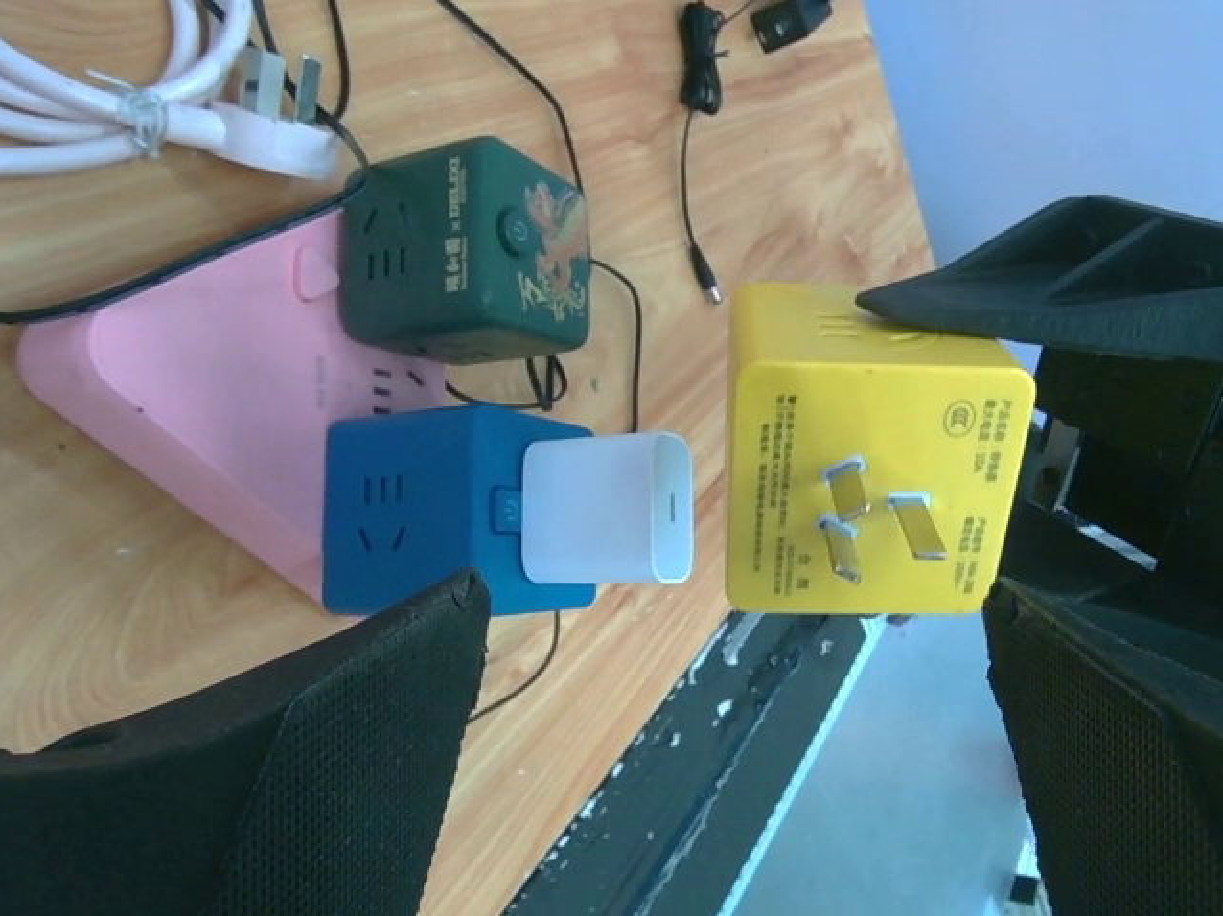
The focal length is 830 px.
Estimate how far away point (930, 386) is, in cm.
15.8
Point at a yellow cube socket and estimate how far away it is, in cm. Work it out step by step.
Location: (878, 411)
Edge pixels: (729, 446), (1021, 455)
Size in pixels = sqrt((1021 - 729)**2 + (455 - 446)**2) = 292 px
Real size ~ 5.8 cm
Distance = focal length * real size / size in pixels = 830 * 5.8 / 292 = 16.5 cm
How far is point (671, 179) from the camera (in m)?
0.46
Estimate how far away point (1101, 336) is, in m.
0.17
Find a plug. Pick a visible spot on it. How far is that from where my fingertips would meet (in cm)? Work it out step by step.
Where the fingertips would meet: pixel (729, 571), depth ~ 14.9 cm
Plug: pixel (280, 144), depth ~ 24.8 cm
Ahead = object depth - fingertip depth = 24.8 - 14.9 = 9.9 cm
Right of the fingertips ~ -13.6 cm
Down from the fingertips ~ -11.7 cm
Total distance = sqrt(ahead**2 + right**2 + down**2) = sqrt(9.9**2 + (-13.6)**2 + (-11.7)**2) = 20.5 cm
